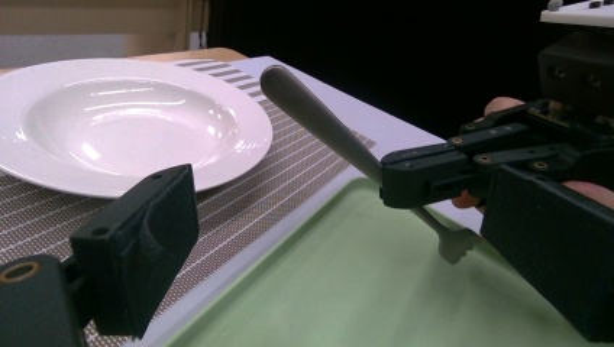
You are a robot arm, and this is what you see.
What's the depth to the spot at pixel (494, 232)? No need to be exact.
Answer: 9 cm.
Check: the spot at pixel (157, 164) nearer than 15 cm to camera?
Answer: No.
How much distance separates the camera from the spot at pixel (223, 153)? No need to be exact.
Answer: 26 cm.
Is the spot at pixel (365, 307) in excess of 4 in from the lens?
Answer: Yes.
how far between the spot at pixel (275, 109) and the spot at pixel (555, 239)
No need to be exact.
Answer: 36 cm.
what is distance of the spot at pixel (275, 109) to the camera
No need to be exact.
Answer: 41 cm.
